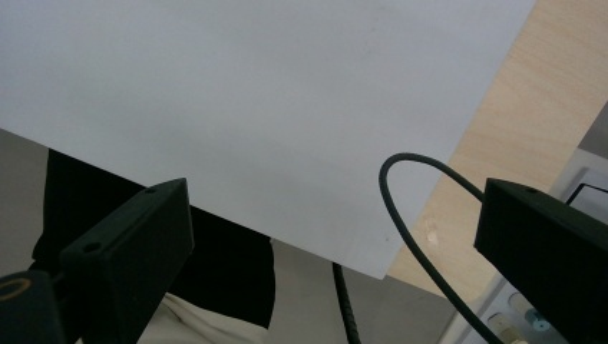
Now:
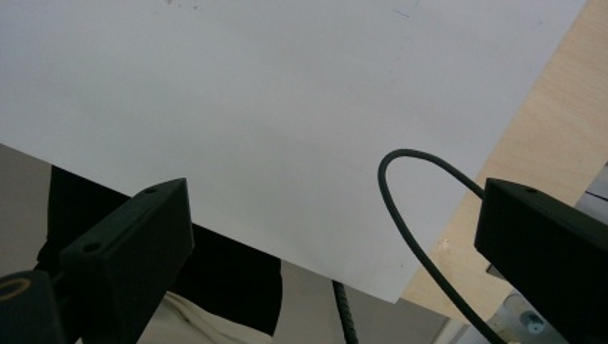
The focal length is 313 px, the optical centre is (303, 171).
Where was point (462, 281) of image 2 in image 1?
[450, 258]
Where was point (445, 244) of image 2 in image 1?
[431, 219]
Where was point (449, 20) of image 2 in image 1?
out of view
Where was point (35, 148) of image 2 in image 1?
[22, 130]
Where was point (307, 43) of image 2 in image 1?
[283, 18]
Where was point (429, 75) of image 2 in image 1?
[404, 45]
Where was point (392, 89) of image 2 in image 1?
[368, 61]
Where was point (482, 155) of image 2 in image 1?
[461, 125]
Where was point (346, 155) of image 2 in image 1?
[326, 128]
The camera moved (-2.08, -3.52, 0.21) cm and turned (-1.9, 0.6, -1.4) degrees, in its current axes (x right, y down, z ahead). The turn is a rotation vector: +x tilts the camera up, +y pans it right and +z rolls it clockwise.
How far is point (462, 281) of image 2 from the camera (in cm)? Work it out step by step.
Match in image 1: (450, 258)
Lens distortion: small
Without the rotation = (450, 258) rotated by (1.9, -0.6, 1.4) degrees = (443, 250)
Shift in y = 250 - 281 = -31 px
Pixels from centre = 250 - 171 = 79 px
Depth = (focal length * move down - pixels from centre * move ahead) / shift = (313 * (-3.52) - 79 * 0.21) / (-31) = (-1101.76 - 16.59) / (-31) = -1118.35 / (-31) = 36.1 cm
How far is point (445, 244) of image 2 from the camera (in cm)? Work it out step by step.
Match in image 1: (431, 219)
Lens distortion: small
Without the rotation = (431, 219) rotated by (1.9, -0.6, 1.4) degrees = (426, 211)
Shift in y = 211 - 244 = -33 px
Pixels from centre = 211 - 171 = 40 px
Depth = (focal length * move down - pixels from centre * move ahead) / shift = (313 * (-3.52) - 40 * 0.21) / (-33) = (-1101.76 - 8.4) / (-33) = -1110.16 / (-33) = 33.6 cm
